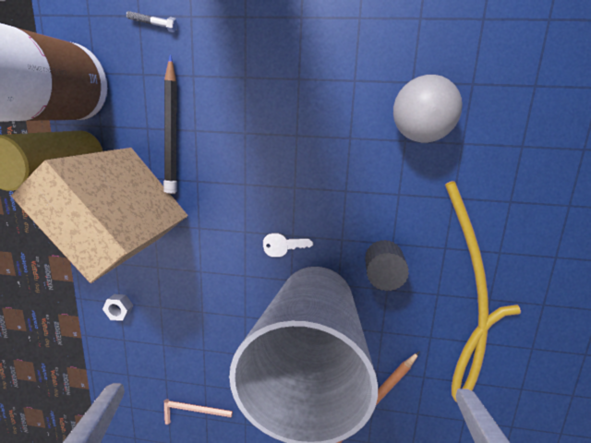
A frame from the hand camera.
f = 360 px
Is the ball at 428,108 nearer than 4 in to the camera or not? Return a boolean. false
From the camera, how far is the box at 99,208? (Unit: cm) approximately 21.1 cm
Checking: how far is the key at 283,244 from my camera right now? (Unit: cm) approximately 28.0 cm
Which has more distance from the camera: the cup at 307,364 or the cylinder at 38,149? the cup
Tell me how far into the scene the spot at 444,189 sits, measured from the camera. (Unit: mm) approximately 255 mm
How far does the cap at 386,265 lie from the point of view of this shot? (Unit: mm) approximately 248 mm
